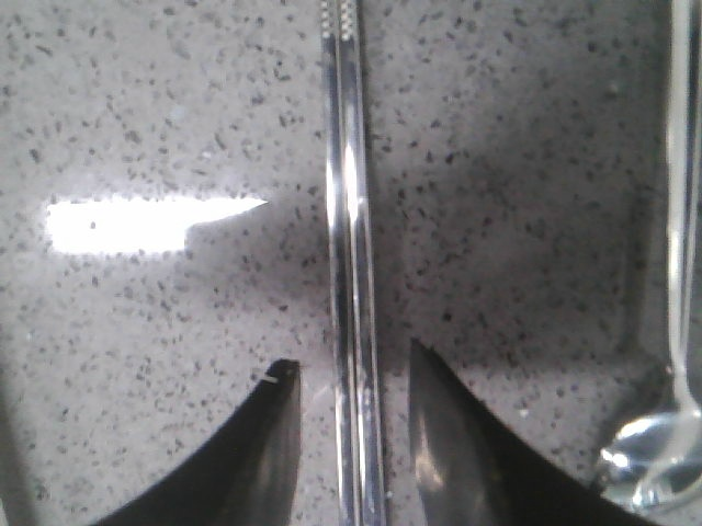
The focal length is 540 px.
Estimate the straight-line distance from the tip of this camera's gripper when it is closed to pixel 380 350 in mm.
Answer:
32

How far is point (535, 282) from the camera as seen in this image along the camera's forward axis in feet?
0.462

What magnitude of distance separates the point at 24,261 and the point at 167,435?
61mm

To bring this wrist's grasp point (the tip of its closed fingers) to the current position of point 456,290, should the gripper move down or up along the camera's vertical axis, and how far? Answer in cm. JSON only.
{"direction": "up", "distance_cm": 2.1}

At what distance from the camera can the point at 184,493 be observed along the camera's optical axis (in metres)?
0.068

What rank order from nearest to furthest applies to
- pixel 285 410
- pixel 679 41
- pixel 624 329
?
pixel 285 410 < pixel 679 41 < pixel 624 329

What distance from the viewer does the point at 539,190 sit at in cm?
13.4

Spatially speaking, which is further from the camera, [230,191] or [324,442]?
[324,442]

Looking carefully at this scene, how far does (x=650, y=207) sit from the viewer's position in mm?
135

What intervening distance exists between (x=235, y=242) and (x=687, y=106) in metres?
0.113

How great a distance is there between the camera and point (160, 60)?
0.127m

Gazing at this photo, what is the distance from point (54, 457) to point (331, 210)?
0.110 meters

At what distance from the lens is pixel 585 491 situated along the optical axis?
67 mm

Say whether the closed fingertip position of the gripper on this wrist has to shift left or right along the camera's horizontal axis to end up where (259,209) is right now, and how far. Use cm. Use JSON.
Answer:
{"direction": "left", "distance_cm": 2.5}

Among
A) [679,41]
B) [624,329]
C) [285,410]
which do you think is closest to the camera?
[285,410]

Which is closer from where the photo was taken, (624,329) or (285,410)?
(285,410)

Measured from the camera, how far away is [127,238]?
13.9cm

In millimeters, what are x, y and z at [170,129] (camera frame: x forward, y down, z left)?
(131, -29, 43)

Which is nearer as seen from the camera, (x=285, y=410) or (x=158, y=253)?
(x=285, y=410)

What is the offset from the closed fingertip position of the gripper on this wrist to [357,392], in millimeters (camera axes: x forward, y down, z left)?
(34, 8, 0)

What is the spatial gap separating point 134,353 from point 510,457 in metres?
0.110

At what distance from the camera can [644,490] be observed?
0.519 feet

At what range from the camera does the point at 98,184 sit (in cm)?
13.5

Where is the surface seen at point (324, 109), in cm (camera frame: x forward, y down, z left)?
(12.9, -3.4, 0.6)

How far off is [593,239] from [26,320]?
15.0 cm

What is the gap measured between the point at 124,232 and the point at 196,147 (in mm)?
30

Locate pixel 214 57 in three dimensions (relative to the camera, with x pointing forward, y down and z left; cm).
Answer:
(12.7, -4.5, 3.1)
